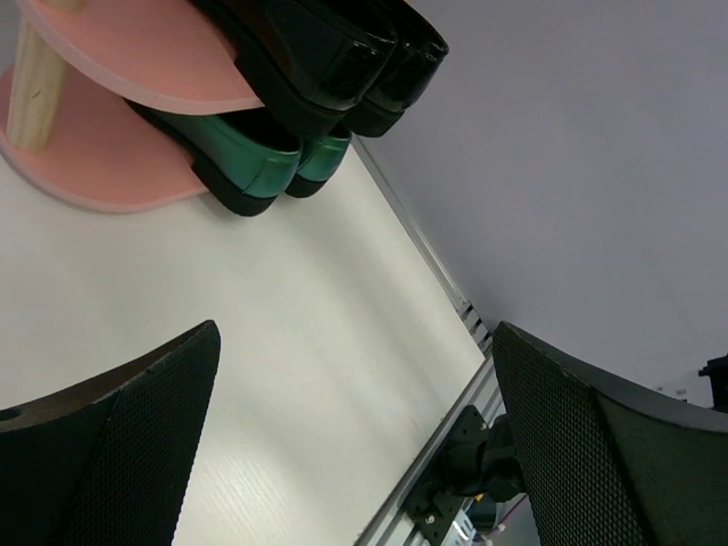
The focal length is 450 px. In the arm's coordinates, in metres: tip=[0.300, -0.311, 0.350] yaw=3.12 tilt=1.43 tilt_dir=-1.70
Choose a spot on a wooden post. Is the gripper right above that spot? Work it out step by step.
Wooden post: at (39, 76)
Where the gripper would land: (123, 449)
Gap right in the picture ≈ -0.143 m
Gap up in the picture ≈ 0.230 m
Picture right, in the arm's axes = (cos(yaw), sin(yaw)) = (cos(3.12), sin(3.12)) = (-1.000, 0.022)
Picture up, in the arm's axes = (-sin(yaw), cos(yaw)) = (-0.022, -1.000)
Move = gap right × picture right + gap up × picture up = -0.143 × (-1.000, 0.022) + 0.230 × (-0.022, -1.000) = (0.138, -0.233) m
Goal = tip + move = (0.300, -0.311) + (0.138, -0.233) = (0.438, -0.544) m
Distance to move = √(0.138² + (-0.233)²) = 0.271 m
Lined up (within 0.02 m)? 0.271 ≥ 0.02, so no
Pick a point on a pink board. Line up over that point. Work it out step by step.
Pink board: at (152, 51)
Where the gripper would land: (123, 449)
Gap right in the picture ≈ -0.082 m (measured in the arm's xy plane; from this camera angle, the point appears right of the landing spot)
Gap up in the picture ≈ 0.233 m
Picture right, in the arm's axes = (cos(yaw), sin(yaw)) = (cos(3.12), sin(3.12)) = (-1.000, 0.022)
Picture up, in the arm's axes = (-sin(yaw), cos(yaw)) = (-0.022, -1.000)
Move = gap right × picture right + gap up × picture up = -0.082 × (-1.000, 0.022) + 0.233 × (-0.022, -1.000) = (0.077, -0.235) m
Goal = tip + move = (0.300, -0.311) + (0.077, -0.235) = (0.377, -0.546) m
Distance to move = √(0.077² + (-0.235)²) = 0.247 m
Already lined up (within 0.02 m)? 0.247 ≥ 0.02, so no
